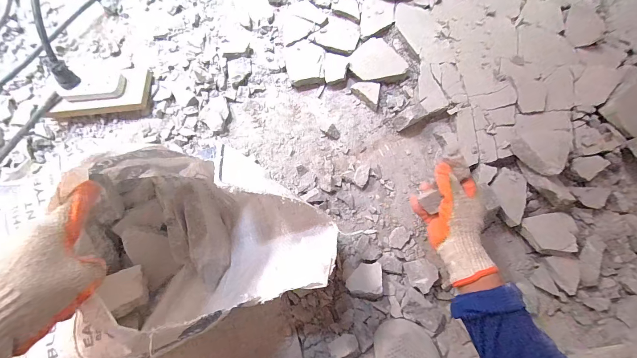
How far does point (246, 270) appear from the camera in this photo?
0.490 m

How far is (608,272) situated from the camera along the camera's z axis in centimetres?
56.1

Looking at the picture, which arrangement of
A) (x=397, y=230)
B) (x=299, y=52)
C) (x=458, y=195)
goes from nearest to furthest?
(x=458, y=195)
(x=397, y=230)
(x=299, y=52)

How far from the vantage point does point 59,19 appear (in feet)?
2.338

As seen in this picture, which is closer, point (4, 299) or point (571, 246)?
point (4, 299)

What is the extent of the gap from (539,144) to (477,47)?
0.259 meters

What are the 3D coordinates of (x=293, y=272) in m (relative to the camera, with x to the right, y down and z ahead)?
(-0.035, 0.131, 0.407)

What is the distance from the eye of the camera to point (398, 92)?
0.656 meters

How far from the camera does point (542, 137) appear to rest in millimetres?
590

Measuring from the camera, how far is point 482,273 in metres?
0.374

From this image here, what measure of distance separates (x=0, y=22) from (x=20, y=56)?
0.344ft

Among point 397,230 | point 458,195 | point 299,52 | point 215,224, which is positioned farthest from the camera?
point 299,52

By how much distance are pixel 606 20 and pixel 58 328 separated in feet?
3.818

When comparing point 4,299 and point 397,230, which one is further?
point 397,230

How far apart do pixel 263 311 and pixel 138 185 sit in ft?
1.127

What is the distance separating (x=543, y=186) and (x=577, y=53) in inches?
13.77

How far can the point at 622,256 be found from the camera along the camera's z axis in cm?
57.6

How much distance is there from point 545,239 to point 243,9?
82.4 cm

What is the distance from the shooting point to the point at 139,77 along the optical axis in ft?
2.169

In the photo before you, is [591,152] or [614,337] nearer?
[614,337]

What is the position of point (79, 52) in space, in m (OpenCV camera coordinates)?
(-0.565, -0.298, 0.689)

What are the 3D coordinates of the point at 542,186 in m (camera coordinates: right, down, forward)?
(0.432, 0.015, 0.564)

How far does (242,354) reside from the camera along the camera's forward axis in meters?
0.518
